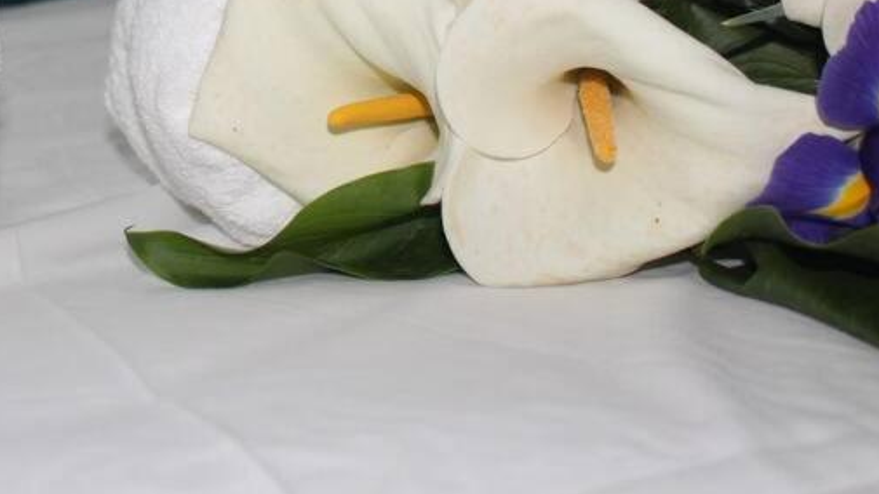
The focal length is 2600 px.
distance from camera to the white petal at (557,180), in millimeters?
Approximately 973 millimetres.
